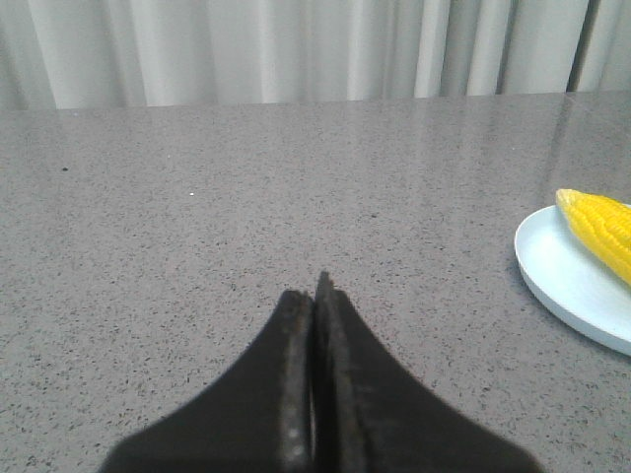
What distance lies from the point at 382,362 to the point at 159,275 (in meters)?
0.334

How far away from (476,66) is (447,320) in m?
0.533

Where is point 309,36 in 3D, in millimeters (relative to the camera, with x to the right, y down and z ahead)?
(-11, -264, 721)

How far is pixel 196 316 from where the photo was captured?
348 mm

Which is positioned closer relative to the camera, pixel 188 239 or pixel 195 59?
pixel 188 239

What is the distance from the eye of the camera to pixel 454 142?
608mm

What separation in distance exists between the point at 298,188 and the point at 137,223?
0.532 ft

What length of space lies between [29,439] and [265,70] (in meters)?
0.570

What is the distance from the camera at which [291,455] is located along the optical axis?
58mm

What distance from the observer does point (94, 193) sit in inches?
19.88

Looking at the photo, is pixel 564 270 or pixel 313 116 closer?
pixel 564 270

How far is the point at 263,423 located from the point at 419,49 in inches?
29.00

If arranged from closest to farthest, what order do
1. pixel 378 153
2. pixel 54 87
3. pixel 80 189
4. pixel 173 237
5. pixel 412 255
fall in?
pixel 412 255
pixel 173 237
pixel 80 189
pixel 378 153
pixel 54 87

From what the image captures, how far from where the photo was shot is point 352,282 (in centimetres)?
37.8

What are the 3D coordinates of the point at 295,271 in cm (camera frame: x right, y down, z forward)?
(-1.7, 4.6, 39.1)

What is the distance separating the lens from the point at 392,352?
326 mm

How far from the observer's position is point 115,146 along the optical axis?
0.609m

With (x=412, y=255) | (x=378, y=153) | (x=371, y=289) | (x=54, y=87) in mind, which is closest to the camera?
(x=371, y=289)

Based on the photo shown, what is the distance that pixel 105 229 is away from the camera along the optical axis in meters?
0.448

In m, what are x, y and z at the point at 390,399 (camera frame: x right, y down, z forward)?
(0.011, 0.028, 0.073)

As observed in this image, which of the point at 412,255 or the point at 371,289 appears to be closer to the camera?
the point at 371,289

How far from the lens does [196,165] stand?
562 millimetres

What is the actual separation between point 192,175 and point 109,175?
0.092 metres
